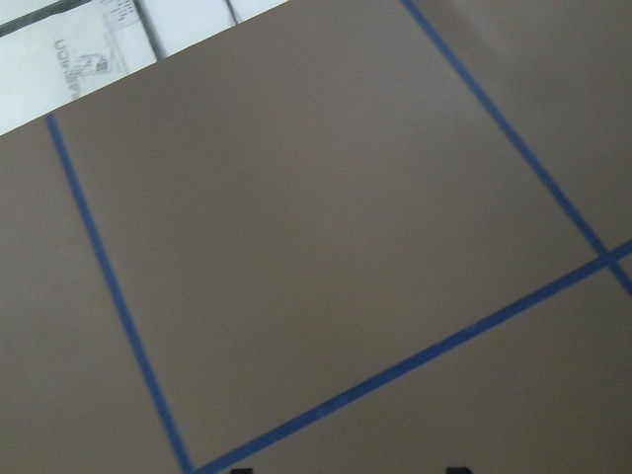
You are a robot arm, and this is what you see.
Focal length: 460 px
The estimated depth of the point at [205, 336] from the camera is 40 cm.
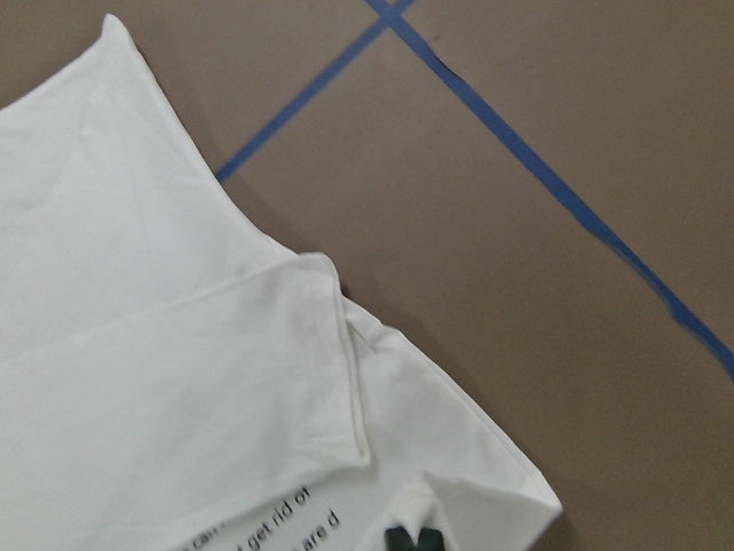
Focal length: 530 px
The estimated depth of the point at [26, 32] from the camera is 47 cm.
